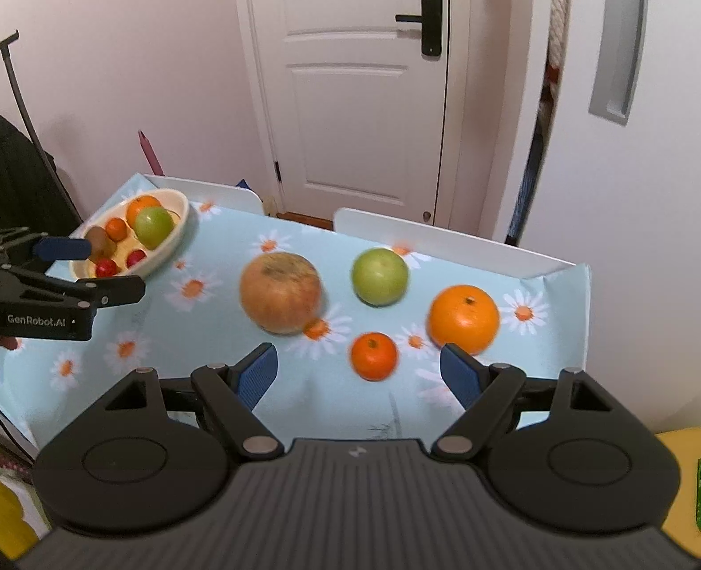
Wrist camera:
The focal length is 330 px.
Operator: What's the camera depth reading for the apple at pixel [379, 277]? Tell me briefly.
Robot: It's 281 mm away.
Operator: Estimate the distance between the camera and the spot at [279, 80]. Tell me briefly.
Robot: 1130 mm from the camera.
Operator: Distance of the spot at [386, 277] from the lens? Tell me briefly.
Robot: Approximately 280 mm.
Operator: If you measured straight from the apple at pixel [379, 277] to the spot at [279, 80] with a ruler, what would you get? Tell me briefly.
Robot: About 1216 mm, straight-line.
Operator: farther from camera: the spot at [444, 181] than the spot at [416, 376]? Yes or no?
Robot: yes
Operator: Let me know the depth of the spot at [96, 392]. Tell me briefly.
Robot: It's about 245 mm away.
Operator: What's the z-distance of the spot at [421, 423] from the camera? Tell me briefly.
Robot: I'd say 229 mm.
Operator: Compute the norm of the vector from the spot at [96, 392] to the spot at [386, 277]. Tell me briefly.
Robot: It's about 308 mm.
